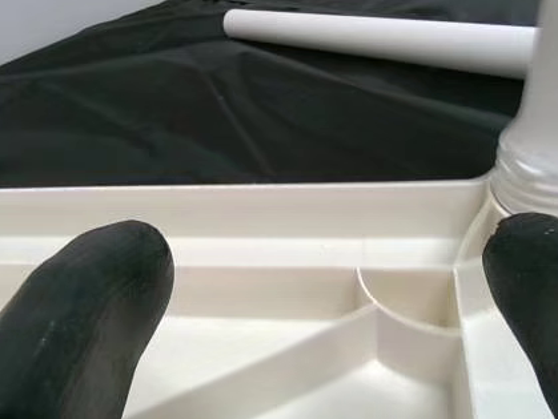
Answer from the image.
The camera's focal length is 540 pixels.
| closest to lens, pixel [229, 178] or pixel [29, 132] | pixel [229, 178] |
| distance pixel [9, 307] to pixel [336, 36] | 0.400 m |
| range pixel [229, 178] to pixel [397, 80] | 0.161 m |
| measured depth of pixel [9, 307] | 0.067 m |
